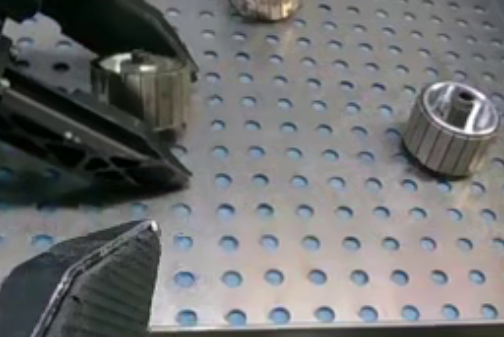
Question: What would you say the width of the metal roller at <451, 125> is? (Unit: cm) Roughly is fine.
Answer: 3 cm.

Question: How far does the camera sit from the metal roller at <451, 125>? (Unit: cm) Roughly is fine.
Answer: 30 cm.

